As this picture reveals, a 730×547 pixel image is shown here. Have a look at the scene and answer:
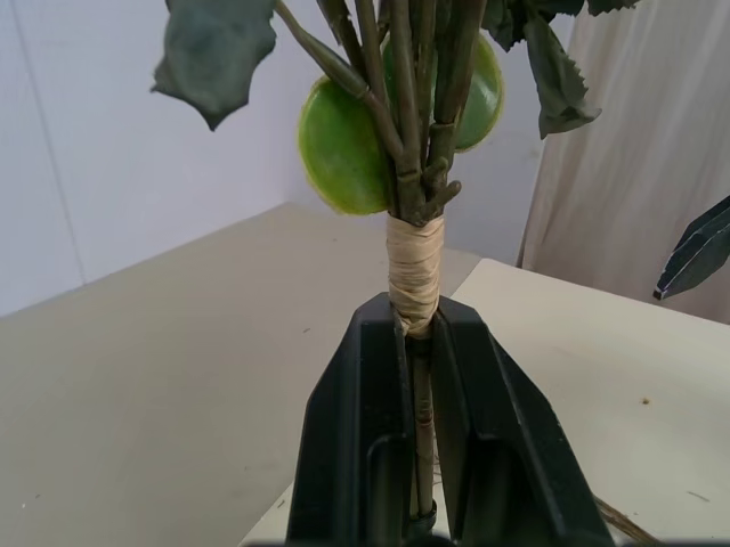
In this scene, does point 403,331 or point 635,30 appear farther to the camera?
point 635,30

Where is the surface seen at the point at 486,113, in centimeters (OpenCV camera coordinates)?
(2.3, -3.0, 8.4)

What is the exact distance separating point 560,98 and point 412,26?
0.134 feet

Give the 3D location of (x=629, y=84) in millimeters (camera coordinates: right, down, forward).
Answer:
(579, -419, 971)

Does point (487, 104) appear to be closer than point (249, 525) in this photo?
Yes

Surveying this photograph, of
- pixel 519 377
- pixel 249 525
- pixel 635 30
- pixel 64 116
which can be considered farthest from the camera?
pixel 635 30

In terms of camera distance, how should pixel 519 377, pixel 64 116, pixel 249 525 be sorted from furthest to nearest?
pixel 64 116
pixel 249 525
pixel 519 377

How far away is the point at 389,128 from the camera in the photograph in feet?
0.243

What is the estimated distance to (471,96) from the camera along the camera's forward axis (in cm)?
8.1

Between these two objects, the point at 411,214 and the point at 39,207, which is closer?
the point at 411,214

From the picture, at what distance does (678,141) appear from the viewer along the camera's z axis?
977 millimetres

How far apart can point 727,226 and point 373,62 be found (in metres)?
0.185

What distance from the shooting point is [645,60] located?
0.937 m

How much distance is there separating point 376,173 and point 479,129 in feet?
0.075

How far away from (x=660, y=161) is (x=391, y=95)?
1174 mm

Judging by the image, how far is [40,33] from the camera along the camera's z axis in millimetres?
440

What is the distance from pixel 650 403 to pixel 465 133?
469 mm

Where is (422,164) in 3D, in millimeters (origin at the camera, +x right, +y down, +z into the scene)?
(10, -19, 78)

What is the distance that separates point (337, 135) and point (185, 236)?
25.47 inches

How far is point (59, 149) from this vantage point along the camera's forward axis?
19.09 inches

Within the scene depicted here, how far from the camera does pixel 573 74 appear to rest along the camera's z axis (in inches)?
3.67

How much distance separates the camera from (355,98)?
0.074 metres

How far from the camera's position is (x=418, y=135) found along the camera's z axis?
0.075m
